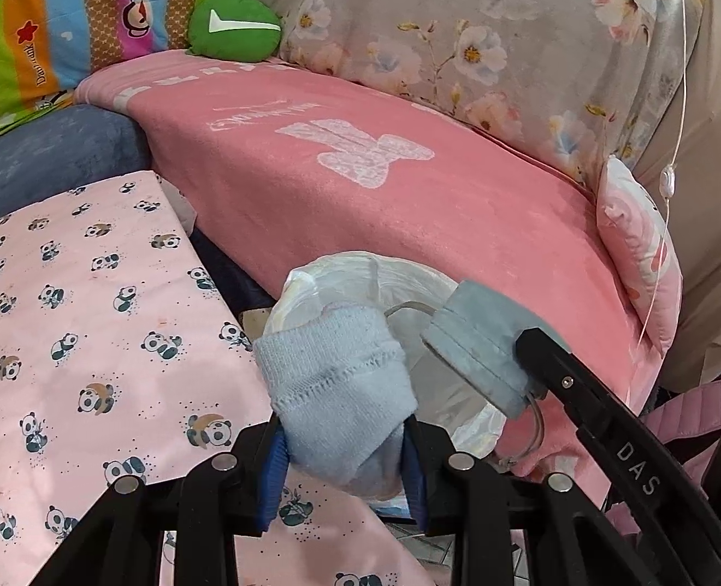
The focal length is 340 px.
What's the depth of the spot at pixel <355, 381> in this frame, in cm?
9.2 cm.

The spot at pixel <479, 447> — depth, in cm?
25.5 cm.

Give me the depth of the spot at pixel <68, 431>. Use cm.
16.9 cm.

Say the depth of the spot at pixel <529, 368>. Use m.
0.147 m.

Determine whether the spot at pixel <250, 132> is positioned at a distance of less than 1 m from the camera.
Yep.

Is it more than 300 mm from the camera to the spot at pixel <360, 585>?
Nope.

